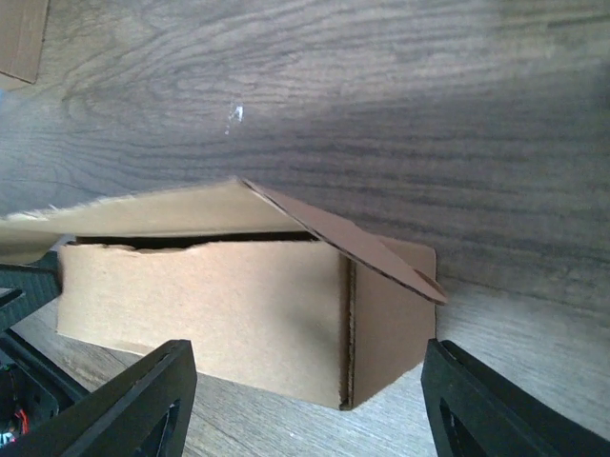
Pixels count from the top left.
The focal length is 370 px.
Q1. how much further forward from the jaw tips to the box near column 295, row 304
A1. 2.3 centimeters from the fingertips.

